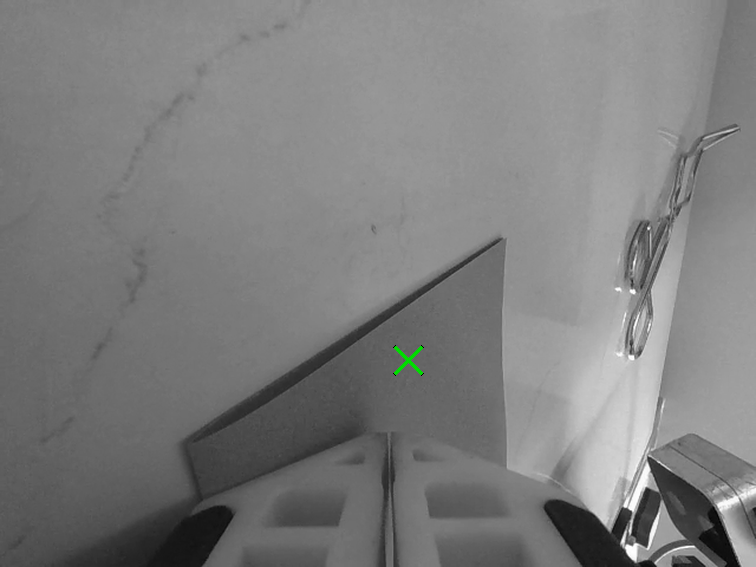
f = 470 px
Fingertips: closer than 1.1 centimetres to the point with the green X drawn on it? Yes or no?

No

